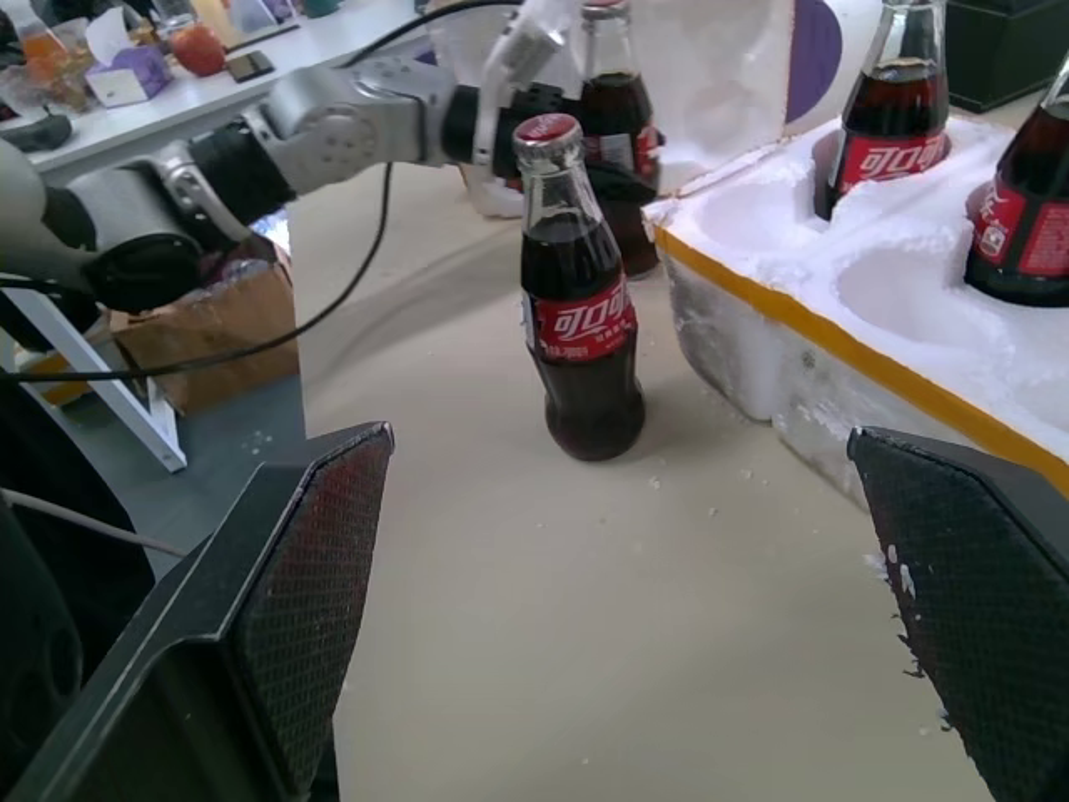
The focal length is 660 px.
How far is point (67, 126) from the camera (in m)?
1.131
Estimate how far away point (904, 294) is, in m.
0.294
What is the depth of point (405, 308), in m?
0.497
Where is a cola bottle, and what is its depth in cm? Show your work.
Location: (580, 324)
Opposite edges: (546, 116), (603, 457)
Apparent size = √((603 - 546)² + (457 - 116)²) = 346 px
Real size ≈ 17.4 cm
Distance from the camera = focal length · real size / apparent size = 660 · 17.4 / 346 = 33.2 cm
